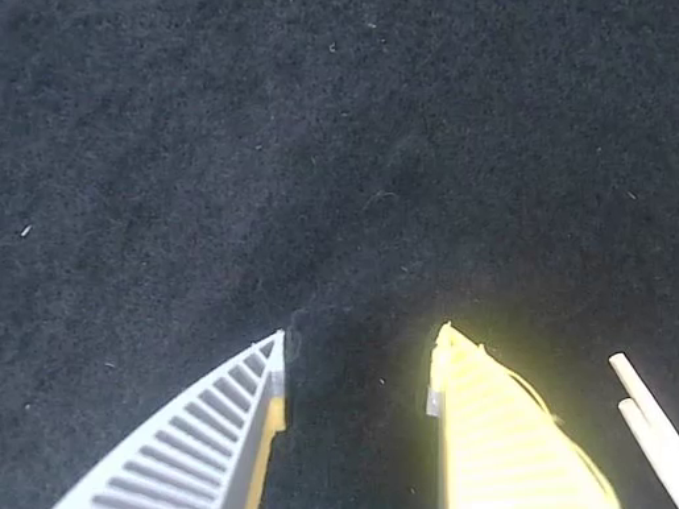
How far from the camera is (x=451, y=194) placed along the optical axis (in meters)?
0.166

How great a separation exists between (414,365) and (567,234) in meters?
0.057

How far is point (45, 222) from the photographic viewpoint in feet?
0.503

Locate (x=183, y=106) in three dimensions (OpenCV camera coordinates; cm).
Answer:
(-4.1, -3.9, 16.0)

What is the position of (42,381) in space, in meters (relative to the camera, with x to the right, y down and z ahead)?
(-0.073, 0.031, 0.149)

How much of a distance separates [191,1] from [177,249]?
67mm

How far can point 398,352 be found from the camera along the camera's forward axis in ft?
0.523

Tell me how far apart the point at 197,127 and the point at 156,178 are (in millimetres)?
17

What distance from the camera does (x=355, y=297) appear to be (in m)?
0.160

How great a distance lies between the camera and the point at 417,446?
15.7 cm

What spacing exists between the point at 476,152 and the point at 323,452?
9.2 cm

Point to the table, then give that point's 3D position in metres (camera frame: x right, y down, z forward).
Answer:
(210, 114), at (-0.034, -0.037, 0.161)

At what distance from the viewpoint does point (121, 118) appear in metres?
0.158

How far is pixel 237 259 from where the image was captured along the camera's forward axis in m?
0.157

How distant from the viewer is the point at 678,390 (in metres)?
0.166

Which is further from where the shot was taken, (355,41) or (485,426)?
(355,41)

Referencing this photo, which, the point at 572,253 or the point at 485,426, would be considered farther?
the point at 572,253
